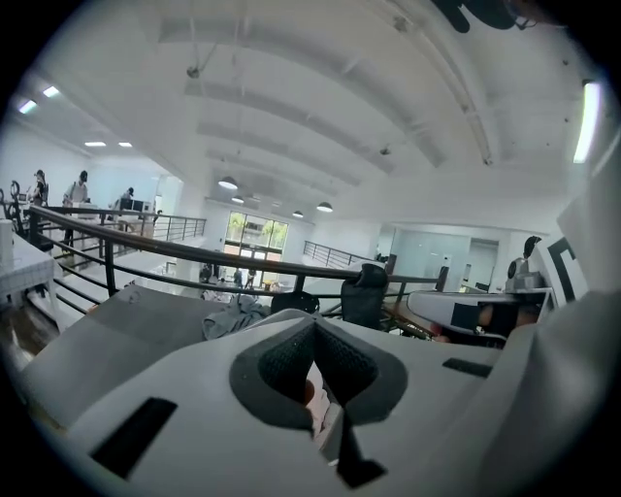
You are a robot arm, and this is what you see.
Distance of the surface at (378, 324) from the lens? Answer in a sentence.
Measured from the camera, the surface at (378, 324) is 1.07 m away.

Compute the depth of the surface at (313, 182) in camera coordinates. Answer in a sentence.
The estimated depth of the surface at (313, 182) from the camera is 5.64 m.

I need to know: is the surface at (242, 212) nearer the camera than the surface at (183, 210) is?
Nope.

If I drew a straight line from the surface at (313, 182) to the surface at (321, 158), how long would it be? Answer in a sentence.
Measured point to point, the surface at (313, 182) and the surface at (321, 158) are 1.53 m apart.

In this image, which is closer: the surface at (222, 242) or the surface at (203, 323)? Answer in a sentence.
When the surface at (222, 242) and the surface at (203, 323) are compared by distance to the camera, the closer is the surface at (203, 323).

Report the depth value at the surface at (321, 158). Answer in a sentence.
In camera coordinates, the surface at (321, 158) has a depth of 4.13 m.

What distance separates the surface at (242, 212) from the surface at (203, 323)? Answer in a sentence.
Going straight from the surface at (242, 212) to the surface at (203, 323) covers 6.98 m.

